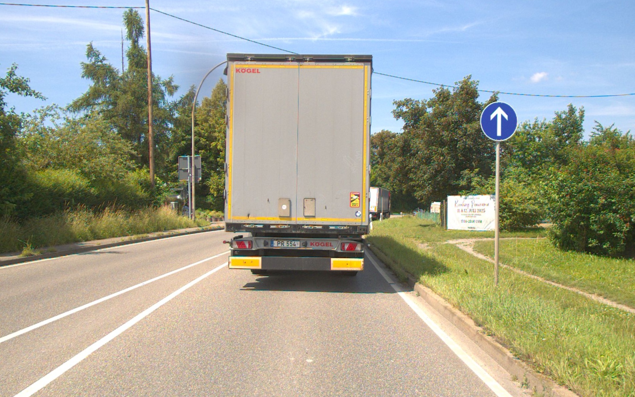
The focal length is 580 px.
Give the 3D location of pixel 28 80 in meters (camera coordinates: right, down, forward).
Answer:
(-7.85, -3.05, 15.71)

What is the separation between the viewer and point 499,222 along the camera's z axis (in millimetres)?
28967

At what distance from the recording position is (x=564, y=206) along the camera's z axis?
1815cm

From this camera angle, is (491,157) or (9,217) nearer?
(9,217)

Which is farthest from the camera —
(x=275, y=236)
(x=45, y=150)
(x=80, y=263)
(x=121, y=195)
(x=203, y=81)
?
(x=203, y=81)

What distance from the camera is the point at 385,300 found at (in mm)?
9551

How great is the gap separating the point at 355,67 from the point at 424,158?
85.7 feet

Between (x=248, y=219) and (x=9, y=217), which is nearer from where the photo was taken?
(x=248, y=219)

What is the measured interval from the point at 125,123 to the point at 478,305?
34.1m

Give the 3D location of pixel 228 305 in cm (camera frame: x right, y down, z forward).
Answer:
(-136, 154, 876)

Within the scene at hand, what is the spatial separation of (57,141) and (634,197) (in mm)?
21345

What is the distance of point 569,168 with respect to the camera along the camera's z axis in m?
18.1

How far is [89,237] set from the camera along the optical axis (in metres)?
20.6

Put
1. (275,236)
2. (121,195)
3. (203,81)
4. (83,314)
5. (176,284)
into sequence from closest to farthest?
(83,314) < (176,284) < (275,236) < (121,195) < (203,81)

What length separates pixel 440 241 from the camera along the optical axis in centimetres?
2596

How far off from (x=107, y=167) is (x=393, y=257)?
14.8 meters

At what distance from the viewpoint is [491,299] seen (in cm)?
765

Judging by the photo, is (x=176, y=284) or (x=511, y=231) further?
(x=511, y=231)

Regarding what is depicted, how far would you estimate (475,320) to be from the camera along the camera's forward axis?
7.07 m

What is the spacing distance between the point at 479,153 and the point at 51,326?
30.3m

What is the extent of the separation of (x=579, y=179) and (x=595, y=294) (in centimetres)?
880

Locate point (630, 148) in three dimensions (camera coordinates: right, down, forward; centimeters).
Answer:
(1010, -154, 1879)

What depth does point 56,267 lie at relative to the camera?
43.7 feet
